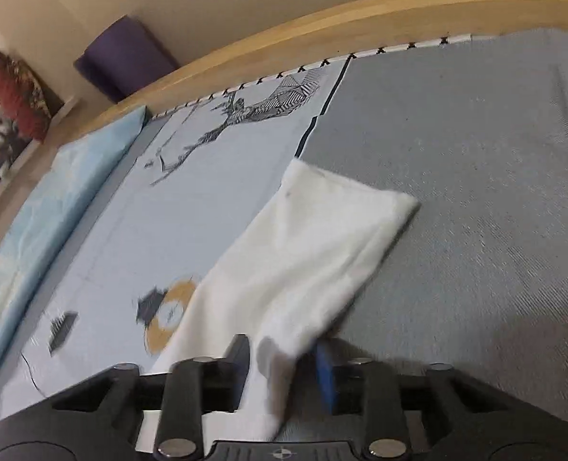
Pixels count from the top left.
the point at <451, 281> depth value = 14.6 cm
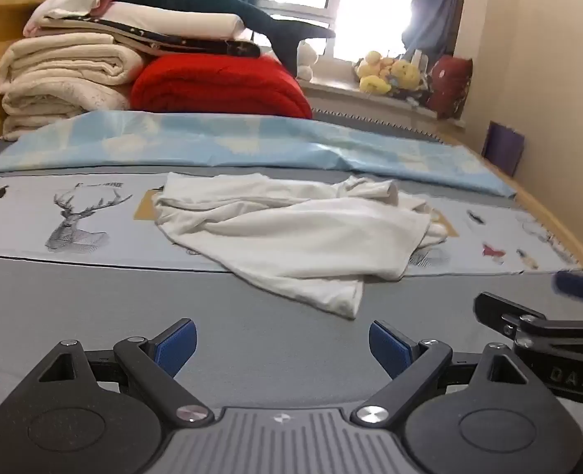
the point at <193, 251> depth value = 45.6 cm
